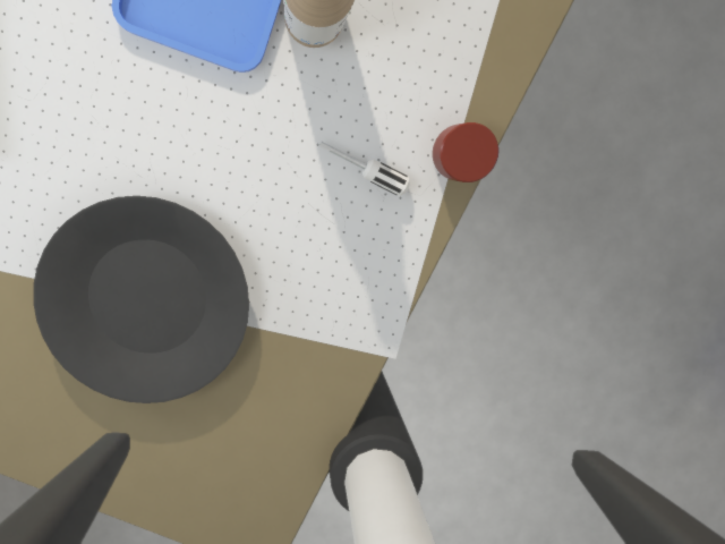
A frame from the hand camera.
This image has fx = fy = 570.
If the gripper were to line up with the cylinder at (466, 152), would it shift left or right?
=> right
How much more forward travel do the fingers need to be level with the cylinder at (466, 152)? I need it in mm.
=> 389 mm
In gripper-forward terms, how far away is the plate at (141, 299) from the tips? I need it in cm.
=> 40.5 cm
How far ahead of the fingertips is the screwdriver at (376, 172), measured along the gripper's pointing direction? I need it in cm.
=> 39.7 cm
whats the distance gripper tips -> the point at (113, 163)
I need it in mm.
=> 448 mm
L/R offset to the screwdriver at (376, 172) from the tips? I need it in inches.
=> right by 2.0 in
